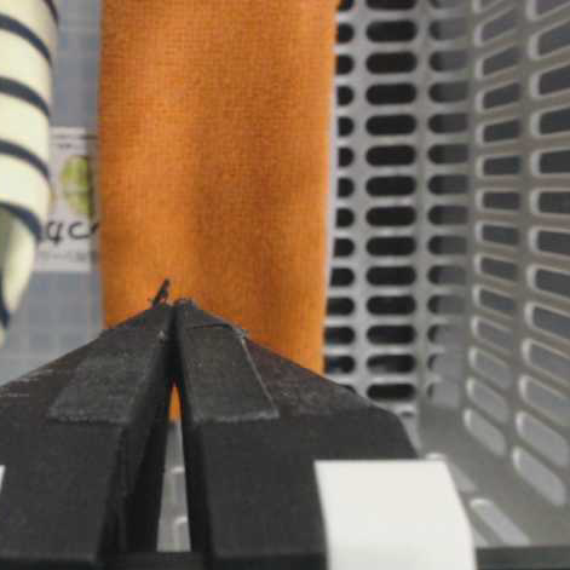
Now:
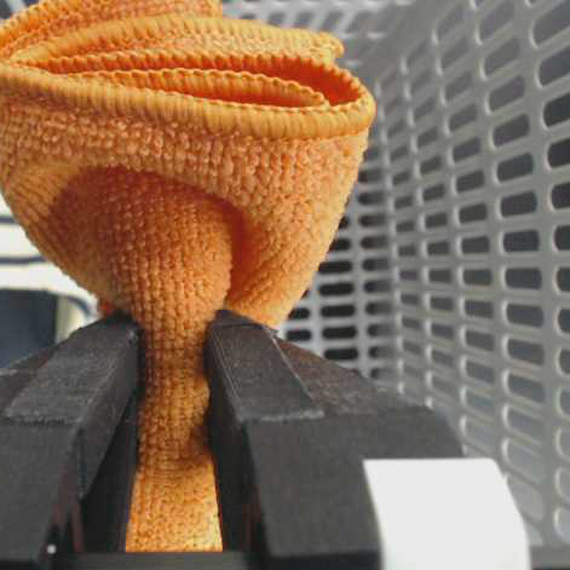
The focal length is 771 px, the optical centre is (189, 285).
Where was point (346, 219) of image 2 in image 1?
[411, 121]
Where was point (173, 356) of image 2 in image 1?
out of view
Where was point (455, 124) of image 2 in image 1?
out of view
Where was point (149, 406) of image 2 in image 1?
out of view
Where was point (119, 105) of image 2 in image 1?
out of view
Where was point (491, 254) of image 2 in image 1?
out of view
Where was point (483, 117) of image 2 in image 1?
out of view
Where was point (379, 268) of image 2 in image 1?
[452, 191]
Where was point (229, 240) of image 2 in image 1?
out of view
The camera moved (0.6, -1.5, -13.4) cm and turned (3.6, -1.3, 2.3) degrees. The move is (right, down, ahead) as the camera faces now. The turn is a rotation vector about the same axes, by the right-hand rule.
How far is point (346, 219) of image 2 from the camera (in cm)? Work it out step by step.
In image 1: (411, 121)
Lens distortion: small
Without the rotation = (411, 121) rotated by (-3.6, 1.3, -2.3) degrees = (422, 161)
Shift in x = 422 - 346 = 76 px
Pixels from centre = 422 - 189 = 233 px
Depth = (focal length · move right - pixels from centre · move ahead) / shift = (771 · 0.6 - 233 · (-13.4)) / 76 = (462.6 - (-3122.2)) / 76 = 3584.8 / 76 = 47.2 cm
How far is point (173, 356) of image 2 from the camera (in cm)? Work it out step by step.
In image 1: out of view, so can't triangulate
Depth ≈ 14.3 cm
